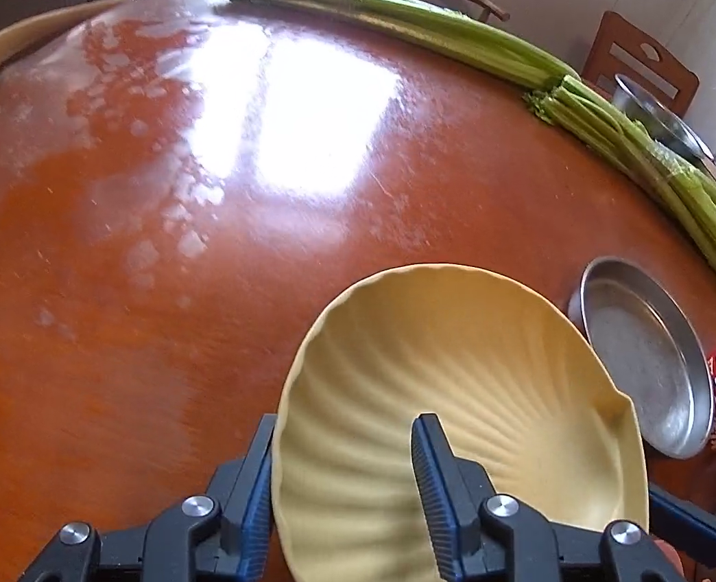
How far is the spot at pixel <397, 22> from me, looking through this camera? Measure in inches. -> It's 14.9 inches away.
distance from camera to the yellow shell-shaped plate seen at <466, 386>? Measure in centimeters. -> Roughly 15.0 centimeters.
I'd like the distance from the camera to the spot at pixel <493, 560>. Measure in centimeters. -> 6.4 centimeters or so.
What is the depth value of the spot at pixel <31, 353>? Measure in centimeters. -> It's 13.1 centimeters away.
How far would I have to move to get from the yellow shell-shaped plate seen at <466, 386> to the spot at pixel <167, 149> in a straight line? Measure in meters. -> Close to 0.196 meters.
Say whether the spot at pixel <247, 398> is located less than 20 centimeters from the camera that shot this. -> Yes
